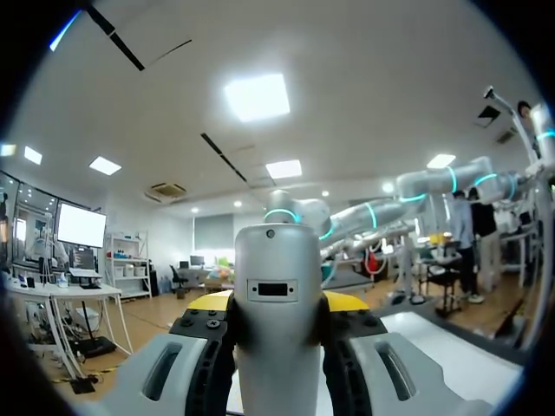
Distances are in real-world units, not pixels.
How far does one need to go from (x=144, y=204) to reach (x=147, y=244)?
1.131 m

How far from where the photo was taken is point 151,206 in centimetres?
427.5

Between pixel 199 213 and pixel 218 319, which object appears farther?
pixel 199 213

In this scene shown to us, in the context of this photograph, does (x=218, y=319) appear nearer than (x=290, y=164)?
Yes

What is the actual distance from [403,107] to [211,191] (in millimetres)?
4137

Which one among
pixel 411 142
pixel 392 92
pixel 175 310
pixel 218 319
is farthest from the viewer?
pixel 175 310

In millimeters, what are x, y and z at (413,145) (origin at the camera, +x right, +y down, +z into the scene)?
(2410, -1277, 2567)

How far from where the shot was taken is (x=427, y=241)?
3660mm

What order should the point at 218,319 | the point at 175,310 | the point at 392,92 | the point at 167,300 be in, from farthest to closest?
the point at 167,300 > the point at 175,310 > the point at 392,92 > the point at 218,319

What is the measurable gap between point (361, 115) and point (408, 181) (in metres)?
1.982

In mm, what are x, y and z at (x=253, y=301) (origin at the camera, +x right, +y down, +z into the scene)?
(-14, 42, 81)

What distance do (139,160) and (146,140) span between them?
63.3cm

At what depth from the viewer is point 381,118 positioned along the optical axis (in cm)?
201.2

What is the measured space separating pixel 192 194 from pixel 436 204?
6.263 metres

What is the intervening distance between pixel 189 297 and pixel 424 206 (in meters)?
4.998

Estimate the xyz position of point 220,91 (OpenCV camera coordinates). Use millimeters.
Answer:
(-629, -1268, 1505)

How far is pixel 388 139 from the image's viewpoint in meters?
2.471

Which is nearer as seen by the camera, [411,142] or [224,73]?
[224,73]

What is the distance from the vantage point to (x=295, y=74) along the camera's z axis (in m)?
1.403

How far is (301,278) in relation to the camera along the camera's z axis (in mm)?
84

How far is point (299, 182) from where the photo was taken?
4.052 metres

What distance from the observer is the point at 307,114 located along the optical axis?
2.025 metres

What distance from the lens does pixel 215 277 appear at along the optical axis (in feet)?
6.775
